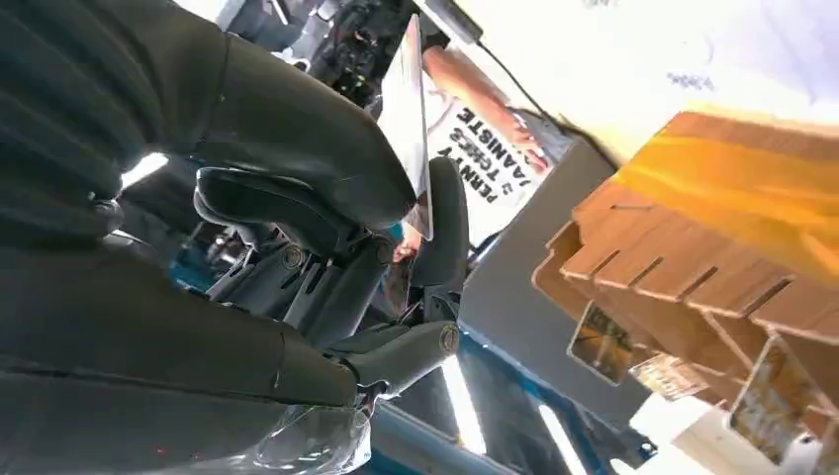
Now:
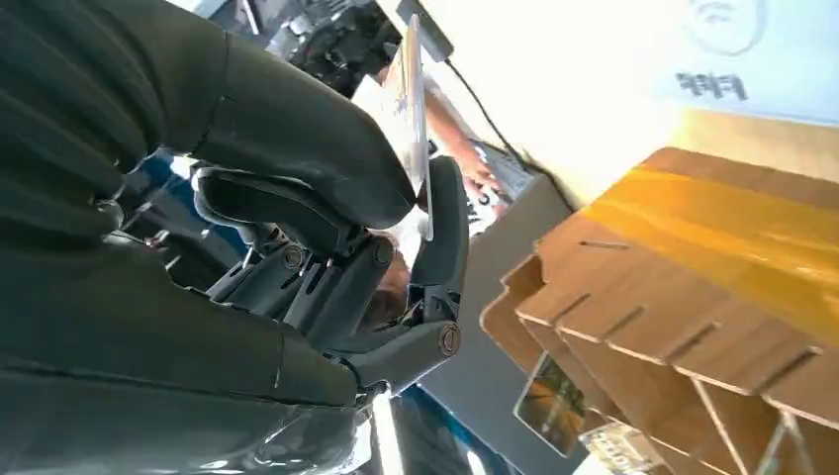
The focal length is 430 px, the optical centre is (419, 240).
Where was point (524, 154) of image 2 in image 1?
[561, 119]
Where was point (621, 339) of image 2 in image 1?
[646, 285]
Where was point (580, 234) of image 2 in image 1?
[611, 198]
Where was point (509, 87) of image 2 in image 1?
[539, 63]
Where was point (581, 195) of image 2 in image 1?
[621, 151]
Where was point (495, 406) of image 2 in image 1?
[550, 348]
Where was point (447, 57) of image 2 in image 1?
[478, 39]
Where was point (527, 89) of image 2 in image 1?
[556, 65]
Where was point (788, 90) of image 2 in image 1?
[746, 89]
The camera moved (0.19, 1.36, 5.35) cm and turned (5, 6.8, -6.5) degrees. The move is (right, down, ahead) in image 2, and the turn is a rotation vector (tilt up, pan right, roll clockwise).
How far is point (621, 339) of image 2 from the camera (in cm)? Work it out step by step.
Match in image 1: (646, 285)
Lens distortion: small
Corrected for the turn = (646, 285) rotated by (-5, -6.8, 6.5) degrees = (579, 342)
Disparity in x = 579 - 621 = -42 px
Pixels from centre = 579 - 419 = 160 px
Depth = (focal length * move right - pixels from centre * move ahead) / disparity = (430 * 0.19 - 160 * 5.35) / (-42) = (81.7 - 856) / (-42) = -774.3 / (-42) = 18.4 cm
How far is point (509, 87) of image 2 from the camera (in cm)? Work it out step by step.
Match in image 1: (539, 63)
Lens distortion: small
Corrected for the turn = (539, 63) rotated by (-5, -6.8, 6.5) degrees = (499, 120)
Disparity in y = 120 - 87 = 33 px
Pixels from centre = 120 - 240 = -120 px
Depth = (focal length * move down - pixels from centre * move ahead) / disparity = (430 * 1.36 - (-120) * 5.35) / 33 = (584.8 - (-642)) / 33 = 1226.8 / 33 = 37.2 cm
